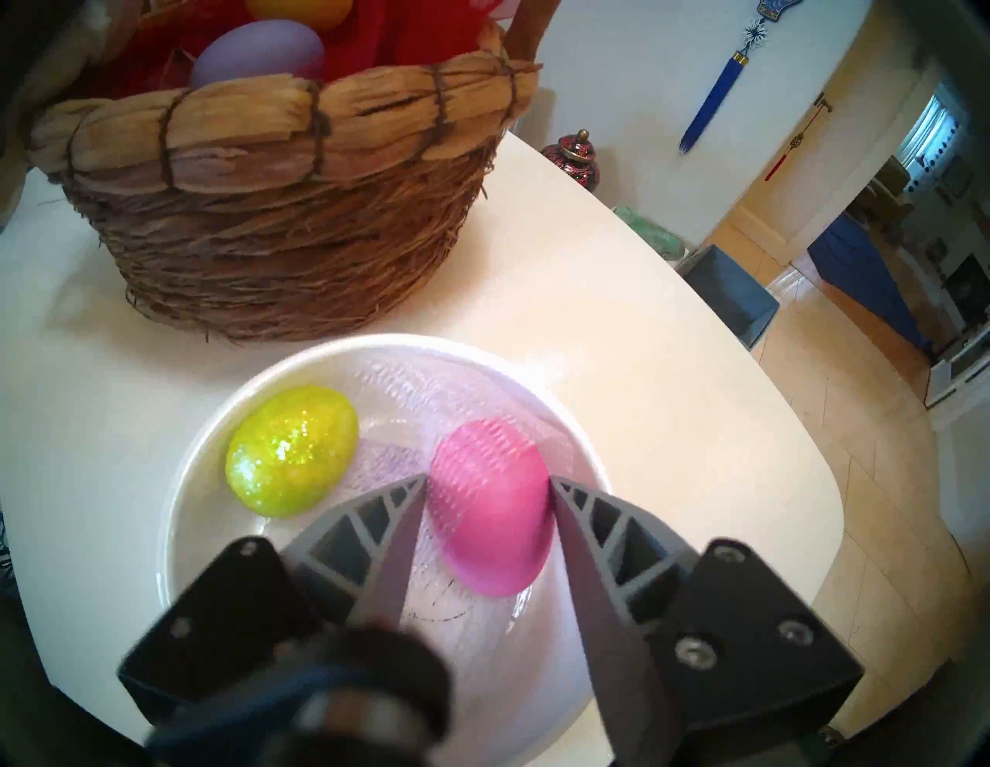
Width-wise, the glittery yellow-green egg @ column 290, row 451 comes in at 4 centimetres.
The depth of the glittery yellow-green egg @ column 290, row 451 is 11 centimetres.
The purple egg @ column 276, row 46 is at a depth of 11 centimetres.
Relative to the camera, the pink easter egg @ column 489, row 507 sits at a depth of 11 centimetres.
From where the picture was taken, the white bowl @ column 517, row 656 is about 12 centimetres away.
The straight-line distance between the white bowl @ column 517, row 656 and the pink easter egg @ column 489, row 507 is 6 centimetres.
